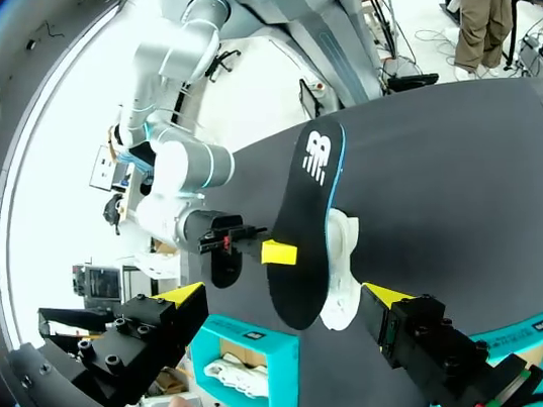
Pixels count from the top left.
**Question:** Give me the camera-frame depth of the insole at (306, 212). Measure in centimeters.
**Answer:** Approximately 23.4 centimeters.

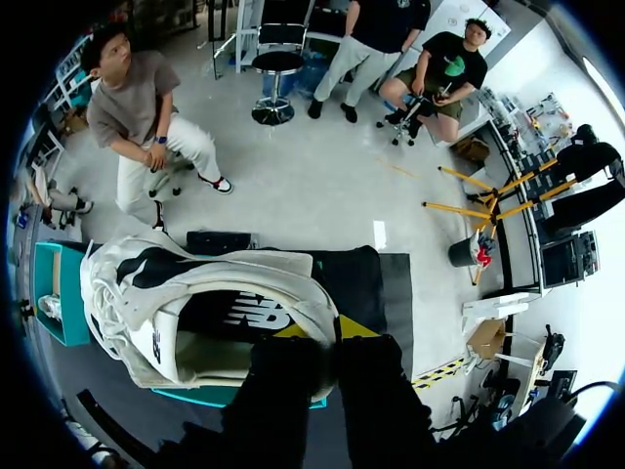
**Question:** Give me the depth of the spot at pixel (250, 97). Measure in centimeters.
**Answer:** Approximately 150.9 centimeters.

